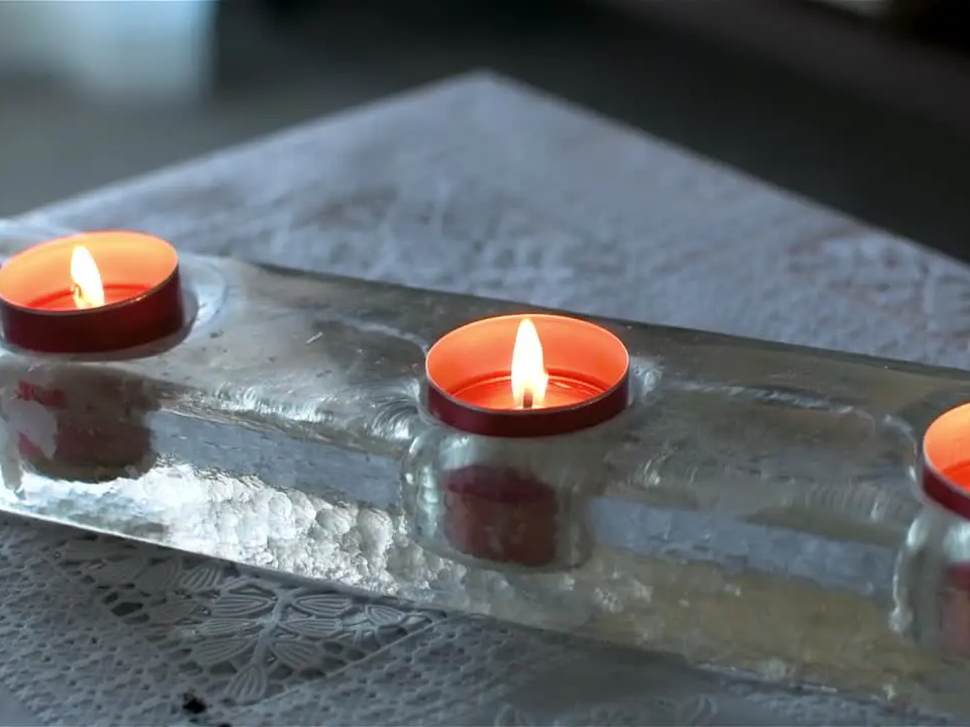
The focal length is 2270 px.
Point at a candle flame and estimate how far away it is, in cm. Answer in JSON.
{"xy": [527, 369], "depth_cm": 42.3}
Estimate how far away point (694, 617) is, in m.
0.382
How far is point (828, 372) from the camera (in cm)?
42.4
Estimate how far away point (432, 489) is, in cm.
40.0
